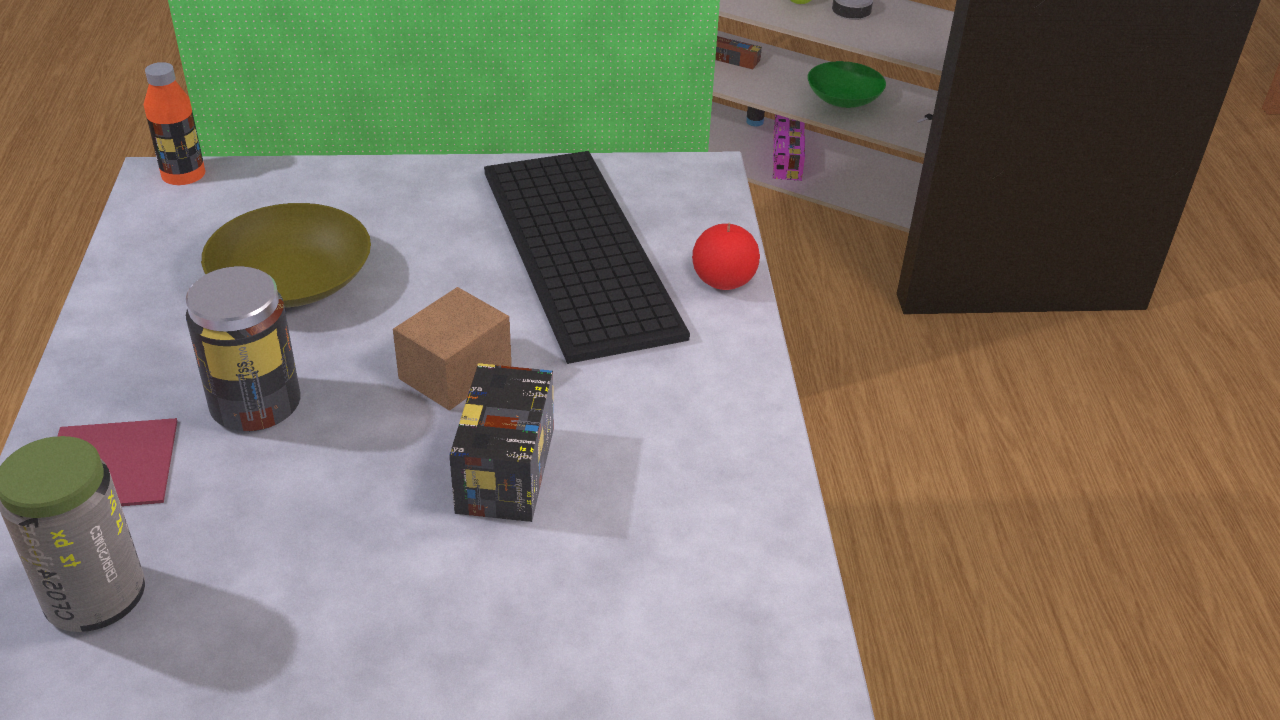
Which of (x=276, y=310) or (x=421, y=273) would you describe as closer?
(x=276, y=310)

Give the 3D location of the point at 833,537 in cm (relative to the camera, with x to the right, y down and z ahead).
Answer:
(32.9, 30.2, 222.4)

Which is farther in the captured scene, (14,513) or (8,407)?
(8,407)

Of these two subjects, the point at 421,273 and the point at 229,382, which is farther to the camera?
the point at 421,273

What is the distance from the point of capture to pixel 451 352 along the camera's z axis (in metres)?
1.214

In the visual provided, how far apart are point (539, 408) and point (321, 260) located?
400mm

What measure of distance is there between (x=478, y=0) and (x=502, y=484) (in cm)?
94.0

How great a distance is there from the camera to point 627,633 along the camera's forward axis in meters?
1.059

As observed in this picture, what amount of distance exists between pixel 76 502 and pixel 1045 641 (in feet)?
5.162

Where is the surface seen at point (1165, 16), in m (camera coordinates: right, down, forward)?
(0.916, -0.599, 2.277)

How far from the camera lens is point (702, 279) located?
1.389 metres

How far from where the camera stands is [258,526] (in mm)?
1132

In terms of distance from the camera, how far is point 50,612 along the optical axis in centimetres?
102.7

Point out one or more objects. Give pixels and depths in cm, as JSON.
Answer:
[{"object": "bowl", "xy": [293, 248], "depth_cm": 142.8}, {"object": "box", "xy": [502, 442], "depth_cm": 111.4}]

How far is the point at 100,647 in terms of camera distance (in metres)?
1.032

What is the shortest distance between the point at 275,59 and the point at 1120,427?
1.637 meters

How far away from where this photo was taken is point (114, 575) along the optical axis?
101.9 cm

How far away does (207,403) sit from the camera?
122.1 centimetres
